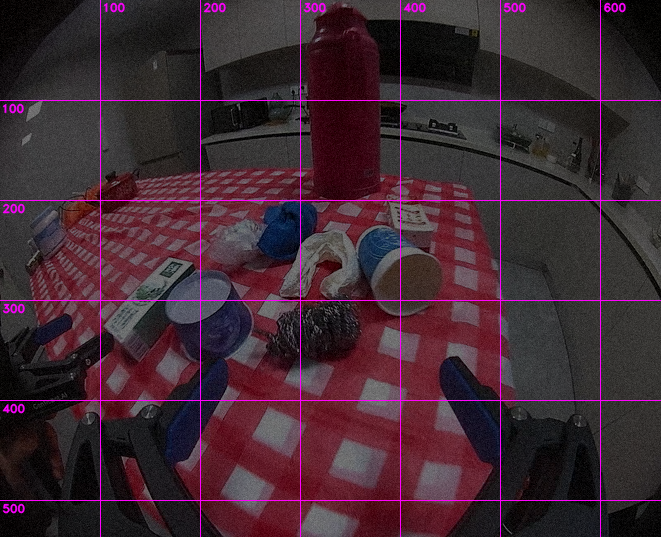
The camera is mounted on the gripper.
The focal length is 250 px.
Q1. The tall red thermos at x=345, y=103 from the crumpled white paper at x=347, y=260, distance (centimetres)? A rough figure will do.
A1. Approximately 26 cm.

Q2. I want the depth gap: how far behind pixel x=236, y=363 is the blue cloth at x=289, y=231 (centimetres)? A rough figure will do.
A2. Approximately 9 cm.

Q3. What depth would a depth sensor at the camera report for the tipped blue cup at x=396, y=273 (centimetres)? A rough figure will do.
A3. Approximately 21 cm.

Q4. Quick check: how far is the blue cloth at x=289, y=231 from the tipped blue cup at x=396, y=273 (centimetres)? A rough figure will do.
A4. Approximately 15 cm.

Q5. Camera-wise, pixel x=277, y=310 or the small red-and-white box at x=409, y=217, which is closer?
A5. Pixel x=277, y=310.

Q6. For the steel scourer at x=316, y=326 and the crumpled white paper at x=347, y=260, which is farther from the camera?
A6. The crumpled white paper.

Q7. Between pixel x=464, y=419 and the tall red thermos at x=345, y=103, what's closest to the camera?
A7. Pixel x=464, y=419.

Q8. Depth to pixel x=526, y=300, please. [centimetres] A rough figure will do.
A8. Approximately 132 cm.

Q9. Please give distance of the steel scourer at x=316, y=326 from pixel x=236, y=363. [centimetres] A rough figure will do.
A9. Approximately 9 cm.

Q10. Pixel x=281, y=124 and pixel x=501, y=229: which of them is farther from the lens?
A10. Pixel x=281, y=124.

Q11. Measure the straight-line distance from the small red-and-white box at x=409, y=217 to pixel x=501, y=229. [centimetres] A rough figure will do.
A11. Approximately 161 cm.

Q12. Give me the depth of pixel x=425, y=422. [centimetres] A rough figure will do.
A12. Approximately 16 cm.

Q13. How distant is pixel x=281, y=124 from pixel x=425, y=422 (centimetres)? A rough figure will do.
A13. Approximately 215 cm.

